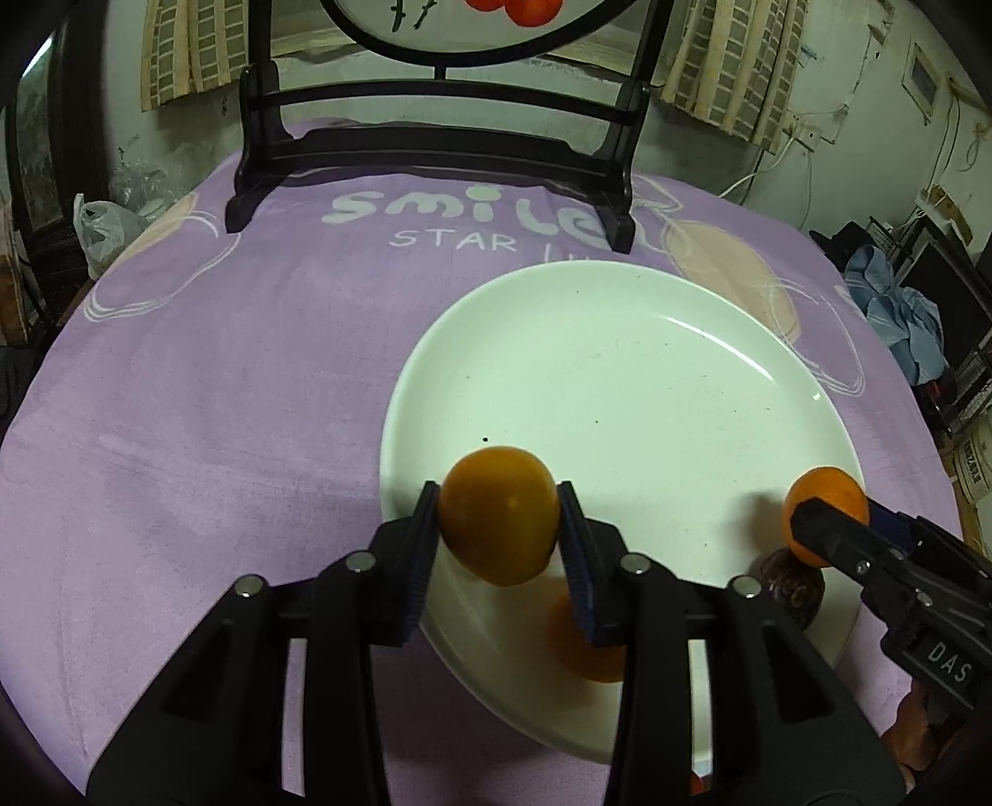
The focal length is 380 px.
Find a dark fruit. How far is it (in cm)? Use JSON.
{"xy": [797, 586], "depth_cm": 10.8}
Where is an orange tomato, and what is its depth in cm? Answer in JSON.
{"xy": [601, 664], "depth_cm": 9.0}
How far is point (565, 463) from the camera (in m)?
0.165
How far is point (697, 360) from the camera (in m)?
0.214
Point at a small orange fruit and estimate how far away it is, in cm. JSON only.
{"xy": [497, 502], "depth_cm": 9.6}
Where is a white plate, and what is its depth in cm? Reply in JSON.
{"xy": [683, 421], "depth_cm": 18.8}
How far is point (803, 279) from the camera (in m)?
0.328
